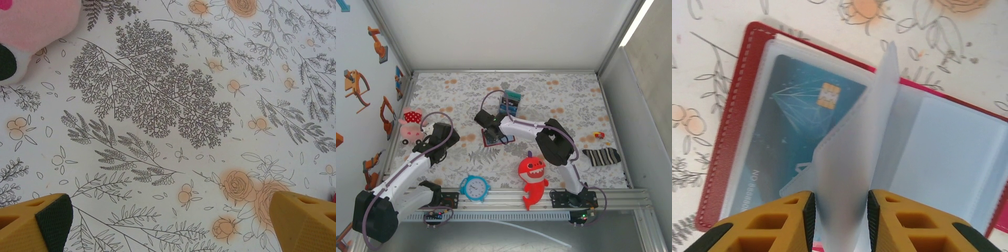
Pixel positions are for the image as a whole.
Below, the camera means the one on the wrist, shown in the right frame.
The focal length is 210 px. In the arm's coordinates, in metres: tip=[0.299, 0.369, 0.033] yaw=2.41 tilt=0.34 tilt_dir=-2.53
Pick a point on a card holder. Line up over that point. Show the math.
Card holder: at (727, 136)
Where the gripper would land: (841, 197)
Error right in the image ≈ -0.056 m
Error up in the image ≈ 0.028 m
Image right, in the arm's axes = (cos(yaw), sin(yaw)) = (cos(2.41), sin(2.41)) = (-0.744, 0.668)
Image up, in the arm's axes = (-sin(yaw), cos(yaw)) = (-0.668, -0.744)
Move = error right × image right + error up × image up = -0.056 × (-0.744, 0.668) + 0.028 × (-0.668, -0.744) = (0.023, -0.058) m
New position = tip + move = (0.299, 0.369) + (0.023, -0.058) = (0.322, 0.311) m
Distance to move = √(0.023² + (-0.058)²) = 0.062 m
Already lined up (within 0.02 m)? 0.062 ≥ 0.02, so no
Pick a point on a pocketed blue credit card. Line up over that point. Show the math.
Pocketed blue credit card: at (790, 123)
Where the gripper would land: (841, 197)
Error right in the image ≈ -0.025 m
Error up in the image ≈ 0.034 m
Image right, in the arm's axes = (cos(yaw), sin(yaw)) = (cos(2.41), sin(2.41)) = (-0.744, 0.668)
Image up, in the arm's axes = (-sin(yaw), cos(yaw)) = (-0.668, -0.744)
Move = error right × image right + error up × image up = -0.025 × (-0.744, 0.668) + 0.034 × (-0.668, -0.744) = (-0.004, -0.042) m
New position = tip + move = (0.299, 0.369) + (-0.004, -0.042) = (0.295, 0.327) m
Distance to move = √((-0.004)² + (-0.042)²) = 0.042 m
Already lined up (within 0.02 m)? 0.042 ≥ 0.02, so no
